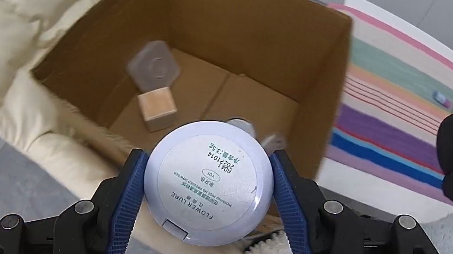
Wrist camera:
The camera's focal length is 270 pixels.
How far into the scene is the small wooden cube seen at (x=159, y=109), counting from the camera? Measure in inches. 16.4 inches
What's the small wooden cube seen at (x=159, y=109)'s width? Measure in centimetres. 5.5 centimetres
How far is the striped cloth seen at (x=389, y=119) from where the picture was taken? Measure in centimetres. 42.5 centimetres
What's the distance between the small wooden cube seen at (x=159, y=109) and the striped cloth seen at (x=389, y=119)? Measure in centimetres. 43.0 centimetres
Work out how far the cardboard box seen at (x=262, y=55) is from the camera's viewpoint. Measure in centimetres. 44.9 centimetres
